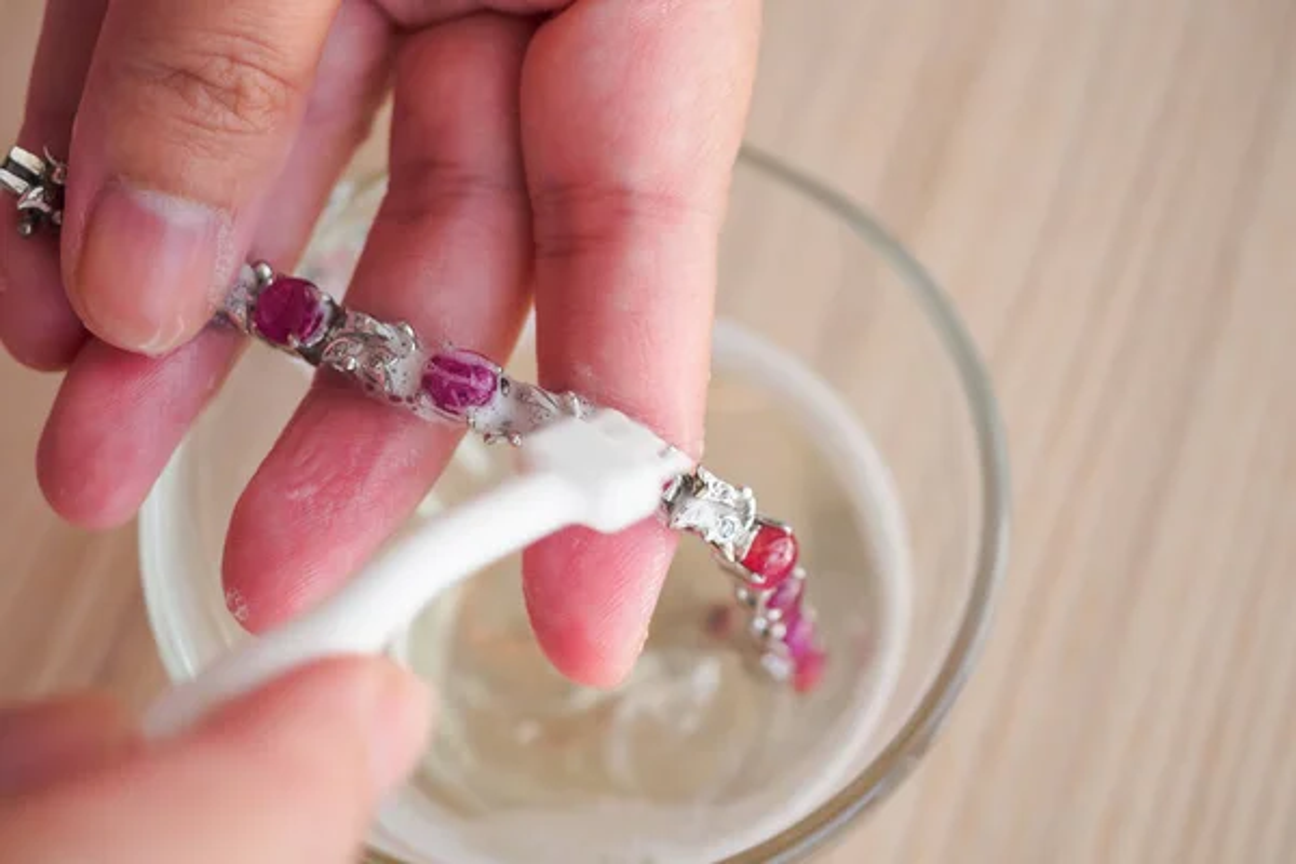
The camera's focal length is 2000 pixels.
Q1. Compute the depth of the toothbrush in camera coordinates. Give it in cm. Tell me briefly.
A1. About 18.2 centimeters from the camera.

